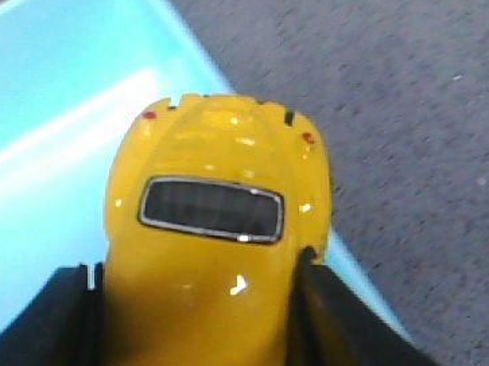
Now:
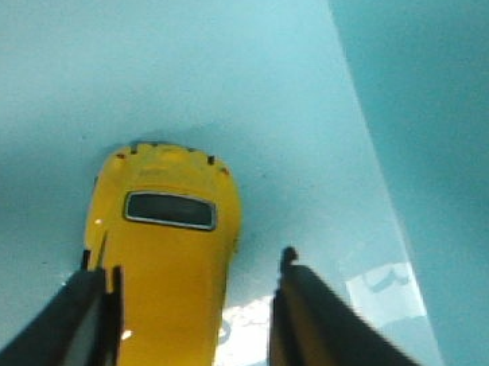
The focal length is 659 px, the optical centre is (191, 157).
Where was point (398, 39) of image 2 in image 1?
hidden
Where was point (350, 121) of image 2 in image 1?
hidden
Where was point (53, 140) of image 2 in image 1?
hidden
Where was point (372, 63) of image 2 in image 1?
hidden
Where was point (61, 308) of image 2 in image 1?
on the gripper
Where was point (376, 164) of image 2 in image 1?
hidden
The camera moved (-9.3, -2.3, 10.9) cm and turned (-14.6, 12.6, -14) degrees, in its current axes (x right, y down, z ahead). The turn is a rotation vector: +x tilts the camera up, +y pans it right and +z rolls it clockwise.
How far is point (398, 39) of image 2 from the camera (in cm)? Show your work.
Same point in image 1: hidden, so can't triangulate
Depth ≈ 19.8 cm
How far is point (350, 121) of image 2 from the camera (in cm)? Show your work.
Same point in image 1: hidden, so can't triangulate
Depth ≈ 23.0 cm
